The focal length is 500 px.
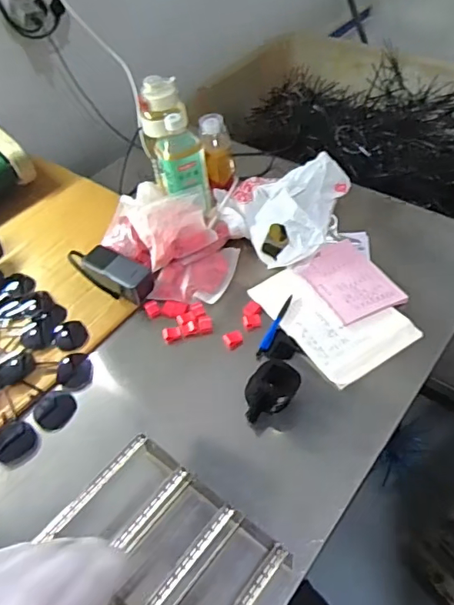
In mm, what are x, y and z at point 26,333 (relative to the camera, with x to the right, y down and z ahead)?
(-385, 60, 973)

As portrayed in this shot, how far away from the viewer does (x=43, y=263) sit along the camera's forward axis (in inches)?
38.98

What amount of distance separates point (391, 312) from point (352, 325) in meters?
0.069

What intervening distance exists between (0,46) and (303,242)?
0.812m

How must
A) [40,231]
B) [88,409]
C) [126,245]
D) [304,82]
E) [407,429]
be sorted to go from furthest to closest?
[304,82], [407,429], [40,231], [126,245], [88,409]

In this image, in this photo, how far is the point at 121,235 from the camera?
3.110ft

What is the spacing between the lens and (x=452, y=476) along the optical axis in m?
1.464

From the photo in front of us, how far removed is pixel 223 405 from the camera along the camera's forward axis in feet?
3.862

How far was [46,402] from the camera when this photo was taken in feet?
2.739

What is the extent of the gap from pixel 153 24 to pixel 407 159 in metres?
0.864

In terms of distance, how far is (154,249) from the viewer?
2.974 feet

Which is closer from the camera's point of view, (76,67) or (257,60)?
(76,67)

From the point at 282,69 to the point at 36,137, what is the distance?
0.949 meters

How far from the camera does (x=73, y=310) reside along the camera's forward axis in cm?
90.0

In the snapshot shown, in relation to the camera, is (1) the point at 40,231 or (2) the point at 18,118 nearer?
(1) the point at 40,231

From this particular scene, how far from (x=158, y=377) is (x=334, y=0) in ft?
5.617

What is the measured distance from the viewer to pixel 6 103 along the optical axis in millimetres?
1162

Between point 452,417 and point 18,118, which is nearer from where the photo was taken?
point 18,118

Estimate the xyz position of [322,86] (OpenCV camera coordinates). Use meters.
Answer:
(0.319, -0.725, 1.687)

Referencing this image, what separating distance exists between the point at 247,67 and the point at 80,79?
749 millimetres

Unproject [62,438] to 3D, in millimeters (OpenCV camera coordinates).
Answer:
(-251, 207, 775)

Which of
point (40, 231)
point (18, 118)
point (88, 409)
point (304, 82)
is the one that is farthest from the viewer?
point (304, 82)

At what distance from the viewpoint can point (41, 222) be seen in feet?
3.427
